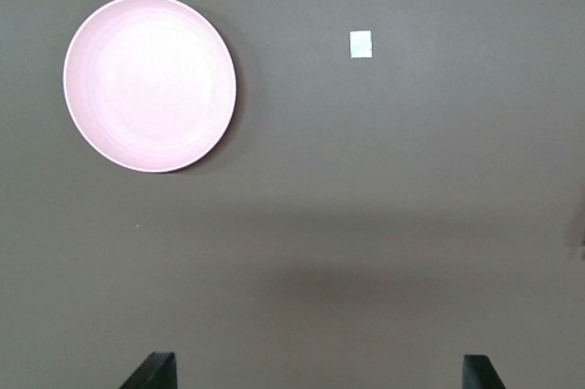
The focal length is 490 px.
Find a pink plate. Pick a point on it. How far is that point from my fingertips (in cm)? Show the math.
Where the fingertips would meet: at (321, 365), depth ≈ 16.4 cm
Pink plate: at (150, 84), depth ≈ 56.7 cm
Ahead = object depth − fingertip depth = 56.7 − 16.4 = 40.3 cm
Right of the fingertips ≈ -22.7 cm
Down from the fingertips ≈ -17.8 cm
Total distance = √(ahead² + right² + down²) = √(40.3² + (-22.7)² + (-17.8)²) = 49.6 cm
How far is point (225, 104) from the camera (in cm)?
55.8
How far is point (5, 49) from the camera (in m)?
0.571
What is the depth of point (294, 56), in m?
0.562
